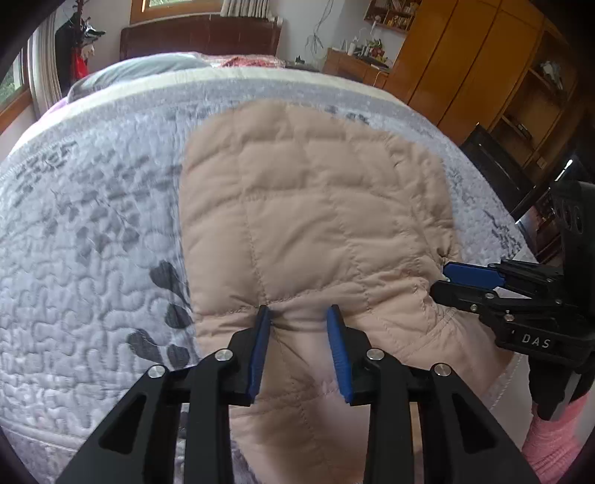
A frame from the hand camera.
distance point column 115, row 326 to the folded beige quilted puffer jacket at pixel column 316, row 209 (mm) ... 177
